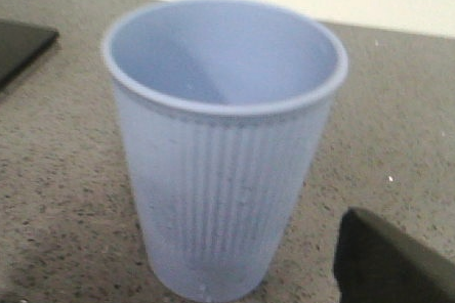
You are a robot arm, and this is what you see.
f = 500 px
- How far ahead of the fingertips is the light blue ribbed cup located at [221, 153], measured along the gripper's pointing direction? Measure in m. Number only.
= 0.039
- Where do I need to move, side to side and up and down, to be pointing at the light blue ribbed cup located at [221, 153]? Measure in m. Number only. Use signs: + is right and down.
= [+0.019, -0.006]
